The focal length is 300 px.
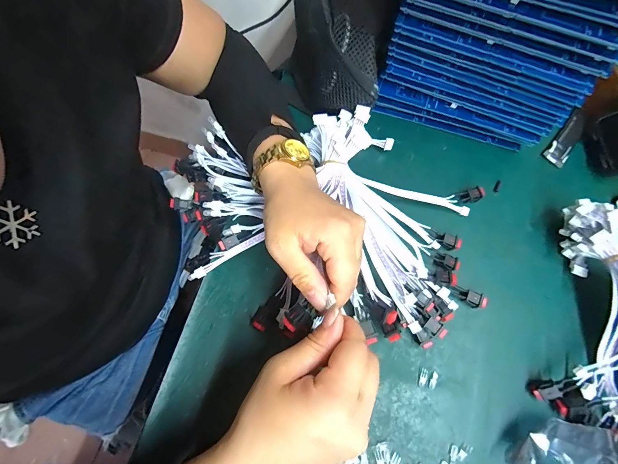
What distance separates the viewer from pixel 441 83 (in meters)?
0.33

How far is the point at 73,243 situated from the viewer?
0.21 metres

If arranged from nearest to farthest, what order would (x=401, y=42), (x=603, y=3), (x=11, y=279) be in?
(x=11, y=279) < (x=603, y=3) < (x=401, y=42)

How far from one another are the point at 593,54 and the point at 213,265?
0.38 metres

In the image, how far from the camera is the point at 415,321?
0.891 feet

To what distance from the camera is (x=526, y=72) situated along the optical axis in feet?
0.95

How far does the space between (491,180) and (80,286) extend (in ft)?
1.31

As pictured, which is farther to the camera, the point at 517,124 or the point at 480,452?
the point at 517,124

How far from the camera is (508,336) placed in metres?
0.29

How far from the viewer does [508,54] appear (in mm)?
283

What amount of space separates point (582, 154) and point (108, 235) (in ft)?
1.67

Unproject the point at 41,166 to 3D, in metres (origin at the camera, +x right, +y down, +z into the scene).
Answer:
(-0.166, -0.040, 0.189)

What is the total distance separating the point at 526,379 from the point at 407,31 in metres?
0.35

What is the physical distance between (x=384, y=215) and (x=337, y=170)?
6.8 centimetres

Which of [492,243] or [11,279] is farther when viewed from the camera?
[492,243]

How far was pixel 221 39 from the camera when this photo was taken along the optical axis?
1.098 ft

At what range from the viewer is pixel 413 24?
29.2 cm

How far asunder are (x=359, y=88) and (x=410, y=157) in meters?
0.10

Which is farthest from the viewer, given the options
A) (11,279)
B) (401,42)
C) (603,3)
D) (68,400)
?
(68,400)

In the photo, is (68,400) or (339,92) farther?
(68,400)

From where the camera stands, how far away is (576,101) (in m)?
0.29

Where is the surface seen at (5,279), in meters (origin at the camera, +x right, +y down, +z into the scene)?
(-0.177, 0.028, 0.178)

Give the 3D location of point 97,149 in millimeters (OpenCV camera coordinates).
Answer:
(-148, -57, 213)
